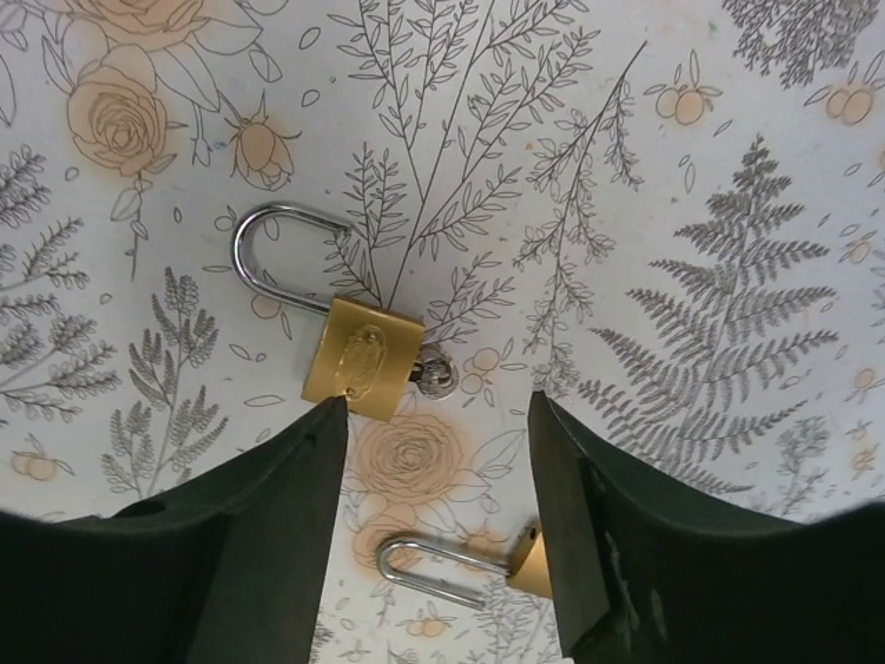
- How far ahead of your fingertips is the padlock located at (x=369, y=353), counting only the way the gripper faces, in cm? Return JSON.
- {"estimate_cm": 2.8}
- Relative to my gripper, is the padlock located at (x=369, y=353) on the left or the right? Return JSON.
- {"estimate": "left"}
